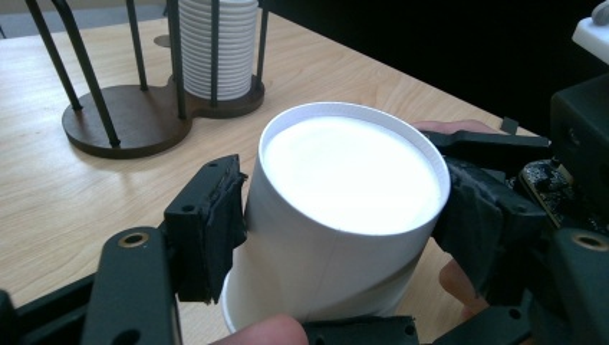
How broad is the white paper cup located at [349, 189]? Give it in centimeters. 5.1 cm.
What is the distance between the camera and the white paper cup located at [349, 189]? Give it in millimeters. 87 mm.
